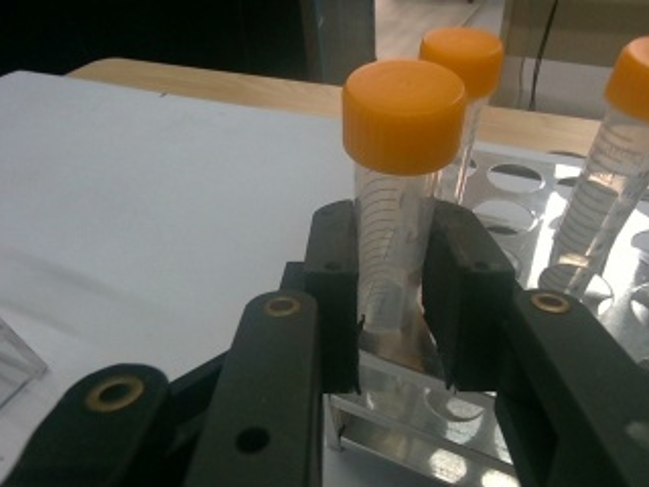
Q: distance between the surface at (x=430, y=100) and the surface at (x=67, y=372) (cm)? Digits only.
20.5
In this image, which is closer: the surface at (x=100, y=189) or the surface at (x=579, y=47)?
surface at (x=100, y=189)
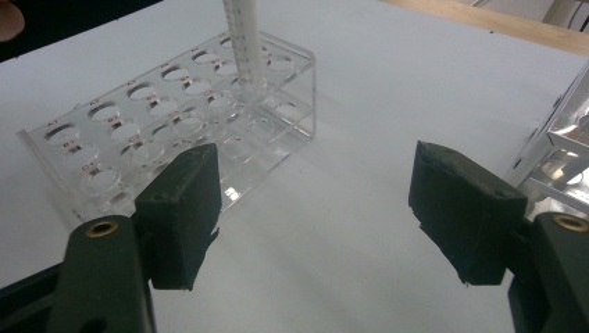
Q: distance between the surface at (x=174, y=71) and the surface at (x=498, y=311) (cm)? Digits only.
23.5
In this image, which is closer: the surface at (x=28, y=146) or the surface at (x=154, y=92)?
surface at (x=28, y=146)
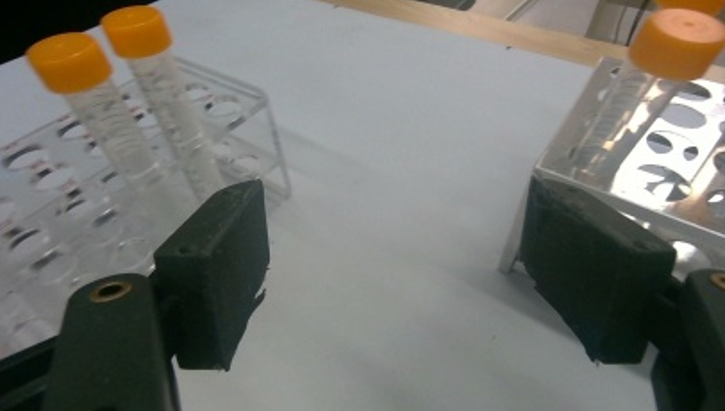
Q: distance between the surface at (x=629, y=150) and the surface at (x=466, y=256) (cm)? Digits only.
9.1
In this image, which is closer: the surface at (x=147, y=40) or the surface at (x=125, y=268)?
surface at (x=147, y=40)
